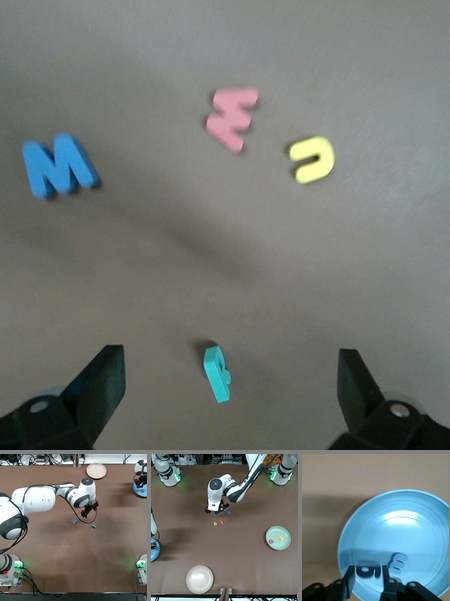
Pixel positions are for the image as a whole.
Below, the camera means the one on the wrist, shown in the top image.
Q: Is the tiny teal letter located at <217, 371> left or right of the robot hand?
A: left
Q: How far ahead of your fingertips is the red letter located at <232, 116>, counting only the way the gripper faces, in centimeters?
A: 5.4
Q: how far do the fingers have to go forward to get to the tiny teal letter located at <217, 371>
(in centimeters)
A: 7.2
